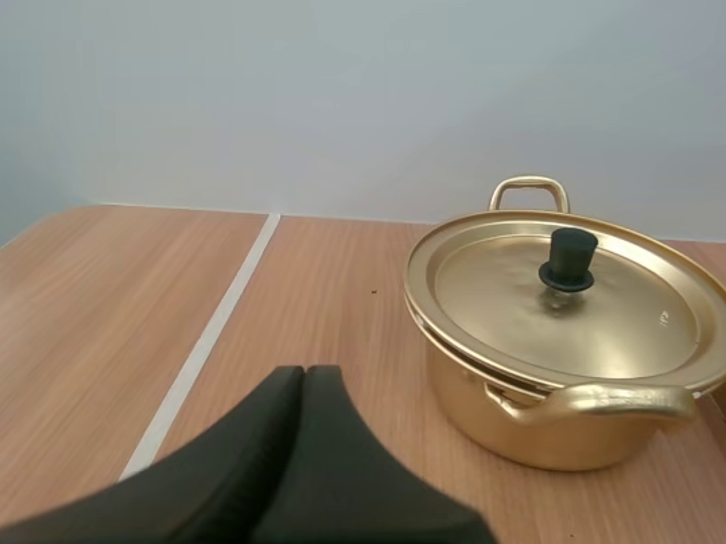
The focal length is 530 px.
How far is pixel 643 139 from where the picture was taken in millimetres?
433

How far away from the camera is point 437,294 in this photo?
11.05 inches

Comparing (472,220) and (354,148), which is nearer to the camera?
(472,220)

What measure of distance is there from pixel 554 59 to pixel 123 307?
383mm

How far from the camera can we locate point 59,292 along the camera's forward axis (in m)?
0.407

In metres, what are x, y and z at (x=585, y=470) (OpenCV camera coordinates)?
(0.113, 0.101, 0.266)

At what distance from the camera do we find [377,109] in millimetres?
449

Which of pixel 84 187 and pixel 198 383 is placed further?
pixel 84 187

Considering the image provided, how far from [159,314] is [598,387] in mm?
304

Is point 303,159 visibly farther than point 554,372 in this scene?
Yes

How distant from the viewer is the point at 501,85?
1.395 ft

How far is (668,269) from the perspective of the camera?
301 mm

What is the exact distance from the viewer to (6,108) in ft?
1.611

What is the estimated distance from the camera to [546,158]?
0.453m

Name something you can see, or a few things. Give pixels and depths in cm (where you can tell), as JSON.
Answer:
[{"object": "golden pot", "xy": [563, 426]}, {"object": "wooden table", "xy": [66, 345], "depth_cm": 35.4}, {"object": "black knob", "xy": [570, 257], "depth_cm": 26.4}, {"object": "loop handle", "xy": [597, 403], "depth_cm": 19.1}]

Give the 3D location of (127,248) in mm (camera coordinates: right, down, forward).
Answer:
(-211, -21, 471)

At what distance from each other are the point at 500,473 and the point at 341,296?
0.184 metres

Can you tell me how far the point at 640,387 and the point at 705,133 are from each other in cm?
33.3
